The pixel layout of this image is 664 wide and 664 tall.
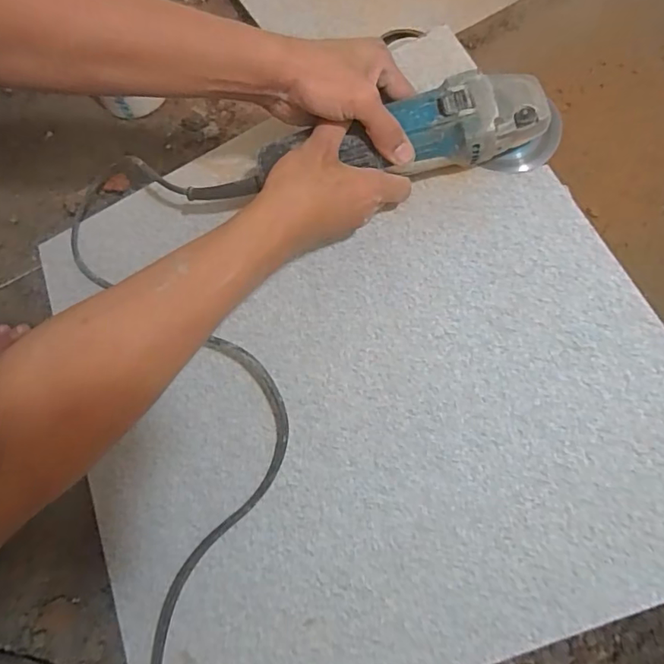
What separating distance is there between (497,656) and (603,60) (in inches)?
25.00

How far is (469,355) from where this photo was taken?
439 millimetres

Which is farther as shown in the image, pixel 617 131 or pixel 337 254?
pixel 617 131

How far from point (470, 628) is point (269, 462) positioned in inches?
7.36

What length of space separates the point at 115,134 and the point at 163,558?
0.476m

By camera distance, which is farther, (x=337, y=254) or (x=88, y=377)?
(x=337, y=254)

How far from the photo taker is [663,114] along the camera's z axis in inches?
23.82

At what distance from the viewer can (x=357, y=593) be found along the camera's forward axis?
0.429 m

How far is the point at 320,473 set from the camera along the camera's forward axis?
44.9 cm

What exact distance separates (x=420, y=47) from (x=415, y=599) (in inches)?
19.21

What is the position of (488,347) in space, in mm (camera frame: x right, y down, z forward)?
(123, 8, 438)

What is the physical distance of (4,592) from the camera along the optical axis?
1.592 ft

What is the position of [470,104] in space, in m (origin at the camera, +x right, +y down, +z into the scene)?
(0.105, -0.179, 0.393)

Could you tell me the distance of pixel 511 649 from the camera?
0.402 meters

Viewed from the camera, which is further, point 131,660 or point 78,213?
point 78,213

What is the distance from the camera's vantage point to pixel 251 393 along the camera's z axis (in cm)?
47.3

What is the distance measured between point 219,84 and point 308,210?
114mm

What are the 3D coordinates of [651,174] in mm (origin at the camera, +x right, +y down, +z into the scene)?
(351, -181, 592)

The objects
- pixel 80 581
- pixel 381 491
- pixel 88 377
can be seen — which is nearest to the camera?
pixel 88 377

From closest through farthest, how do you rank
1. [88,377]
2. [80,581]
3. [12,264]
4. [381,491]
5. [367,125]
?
[88,377]
[367,125]
[381,491]
[80,581]
[12,264]

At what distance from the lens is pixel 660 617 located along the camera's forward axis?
51.6 cm

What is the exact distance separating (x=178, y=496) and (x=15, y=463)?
0.211 metres

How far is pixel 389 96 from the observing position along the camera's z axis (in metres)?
0.423
